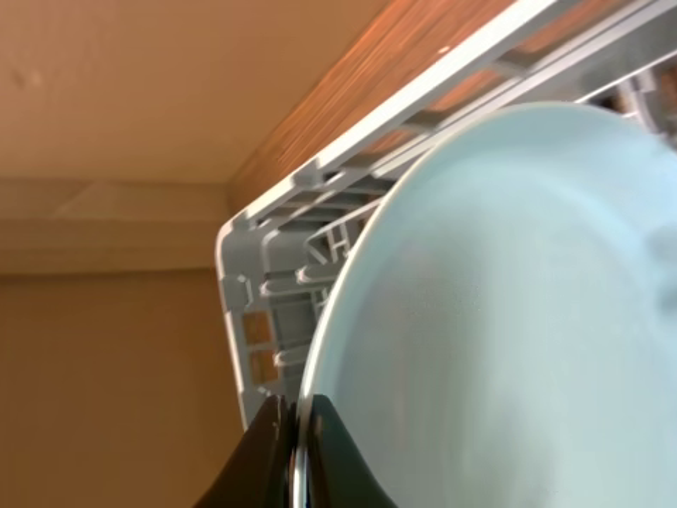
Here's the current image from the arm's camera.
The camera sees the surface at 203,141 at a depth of 47 cm.
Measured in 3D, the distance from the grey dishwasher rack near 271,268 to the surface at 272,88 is 17 cm.
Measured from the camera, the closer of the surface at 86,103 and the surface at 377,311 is the surface at 377,311.
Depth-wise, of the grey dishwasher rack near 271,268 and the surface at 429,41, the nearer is the surface at 429,41.
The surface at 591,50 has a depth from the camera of 19 cm.
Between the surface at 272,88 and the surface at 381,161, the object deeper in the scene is the surface at 272,88.
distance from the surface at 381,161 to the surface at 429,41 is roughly 11 cm
